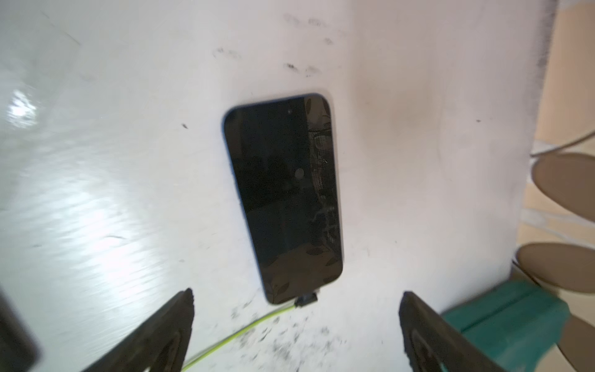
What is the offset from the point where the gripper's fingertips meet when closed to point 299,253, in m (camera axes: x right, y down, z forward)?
(0.003, 0.000, 0.070)

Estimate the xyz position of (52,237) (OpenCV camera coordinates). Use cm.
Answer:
(-13.6, 2.8, 11.5)

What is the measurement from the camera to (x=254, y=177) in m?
0.138

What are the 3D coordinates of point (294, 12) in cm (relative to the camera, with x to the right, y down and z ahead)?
(-0.1, -9.7, 12.5)

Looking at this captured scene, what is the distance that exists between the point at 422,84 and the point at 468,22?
0.060 meters

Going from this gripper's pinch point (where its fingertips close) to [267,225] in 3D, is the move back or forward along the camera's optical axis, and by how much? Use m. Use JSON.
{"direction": "forward", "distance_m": 0.055}

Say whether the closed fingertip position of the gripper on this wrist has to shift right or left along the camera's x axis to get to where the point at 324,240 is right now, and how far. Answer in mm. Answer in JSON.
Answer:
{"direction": "right", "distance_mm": 23}

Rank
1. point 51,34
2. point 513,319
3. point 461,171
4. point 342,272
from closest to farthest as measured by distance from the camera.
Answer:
1. point 51,34
2. point 342,272
3. point 461,171
4. point 513,319

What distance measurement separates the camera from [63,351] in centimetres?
13.3

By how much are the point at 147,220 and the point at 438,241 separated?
0.896 ft

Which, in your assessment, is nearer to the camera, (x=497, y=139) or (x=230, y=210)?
(x=230, y=210)

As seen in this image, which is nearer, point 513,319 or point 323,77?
point 323,77

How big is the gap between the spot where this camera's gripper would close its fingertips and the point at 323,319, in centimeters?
13.2

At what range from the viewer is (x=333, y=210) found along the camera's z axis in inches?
6.47

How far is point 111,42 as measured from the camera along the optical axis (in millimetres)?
102

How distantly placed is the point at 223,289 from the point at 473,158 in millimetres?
264

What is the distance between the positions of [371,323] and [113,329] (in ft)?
0.756

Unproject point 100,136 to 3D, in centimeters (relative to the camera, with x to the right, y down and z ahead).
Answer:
(-10.4, -2.4, 11.0)

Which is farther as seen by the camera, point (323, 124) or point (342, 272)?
point (342, 272)

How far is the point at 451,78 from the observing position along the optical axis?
177mm

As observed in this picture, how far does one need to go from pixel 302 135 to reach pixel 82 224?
0.455ft

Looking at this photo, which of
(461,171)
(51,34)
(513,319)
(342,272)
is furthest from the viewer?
(513,319)

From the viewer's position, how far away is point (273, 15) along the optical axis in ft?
0.399

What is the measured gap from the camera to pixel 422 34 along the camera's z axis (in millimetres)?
157

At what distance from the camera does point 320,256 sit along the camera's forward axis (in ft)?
0.566

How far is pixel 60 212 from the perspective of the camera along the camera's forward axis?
0.371 ft

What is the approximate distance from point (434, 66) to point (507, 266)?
308 mm
